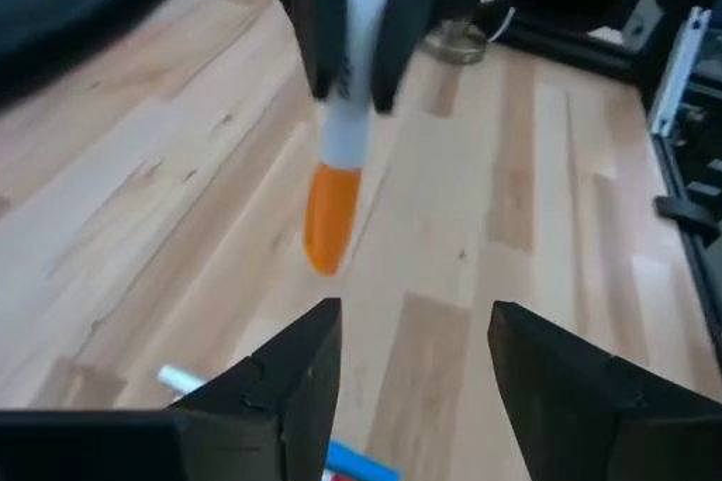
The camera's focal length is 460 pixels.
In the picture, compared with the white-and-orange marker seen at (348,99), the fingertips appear lower.
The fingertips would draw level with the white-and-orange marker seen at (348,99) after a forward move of 1.9 cm.
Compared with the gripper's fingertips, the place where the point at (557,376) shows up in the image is lower.
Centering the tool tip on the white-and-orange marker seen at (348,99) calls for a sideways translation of 1.7 cm to the left.
